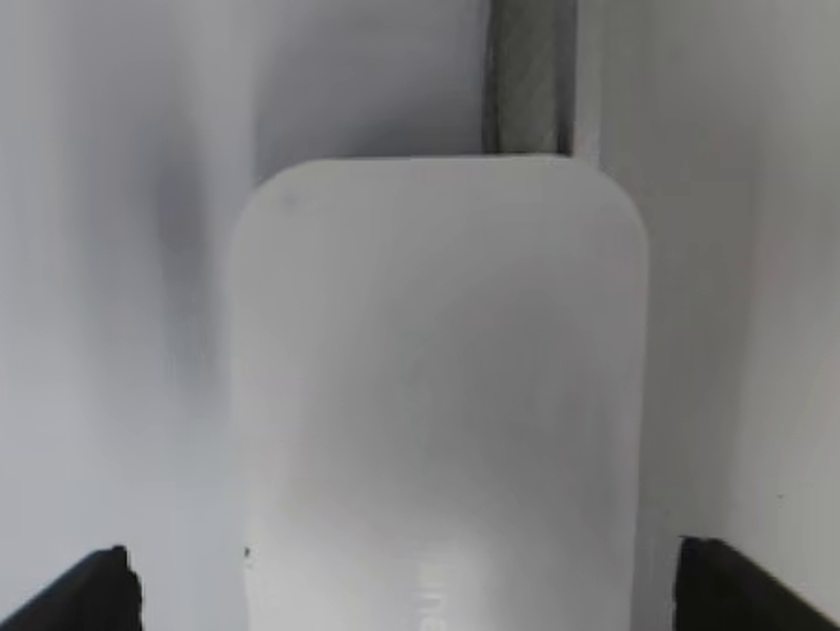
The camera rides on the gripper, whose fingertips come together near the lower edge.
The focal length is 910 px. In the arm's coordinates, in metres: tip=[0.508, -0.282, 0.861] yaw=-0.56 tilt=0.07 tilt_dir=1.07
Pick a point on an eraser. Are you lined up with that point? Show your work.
Eraser: at (439, 506)
Going straight down, the gripper lands at: (403, 523)
Offset right in the image ~ 0.006 m
Offset up in the image ~ 0.003 m
Image right, in the arm's axes = (cos(yaw), sin(yaw)) = (cos(-0.56), sin(-0.56)) = (0.847, -0.531)
Image up, in the arm's axes = (-sin(yaw), cos(yaw)) = (0.531, 0.847)
Move = offset right * image right + offset up * image up = 0.006 * (0.847, -0.531) + 0.003 * (0.531, 0.847) = (0.007, -0.001) m
New position = tip + move = (0.508, -0.282) + (0.007, -0.001) = (0.515, -0.283) m
Distance to move = sqrt(0.007**2 + (-0.001)**2) = 0.007 m
Lined up (within 0.02 m)? 0.007 < 0.02, so yes
